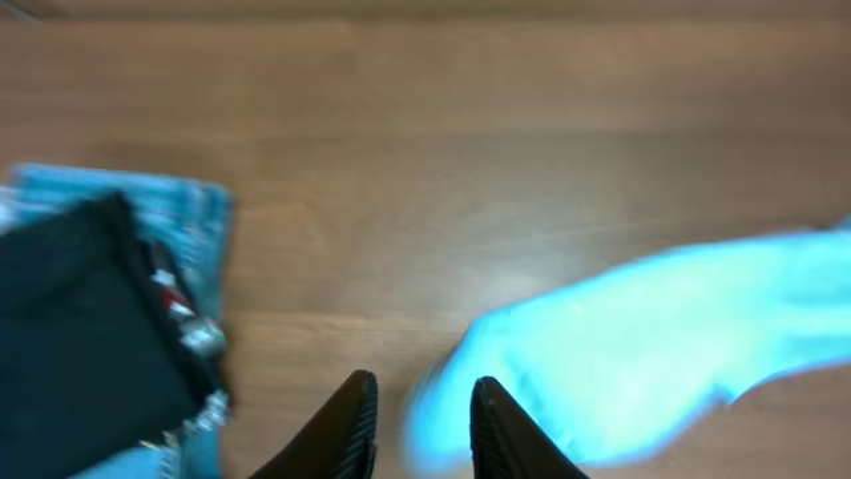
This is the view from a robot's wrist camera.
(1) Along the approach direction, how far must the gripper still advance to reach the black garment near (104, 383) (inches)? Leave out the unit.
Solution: 6.7
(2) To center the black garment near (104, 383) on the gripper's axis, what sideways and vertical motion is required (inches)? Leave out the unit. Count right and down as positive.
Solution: -9.6, 6.6
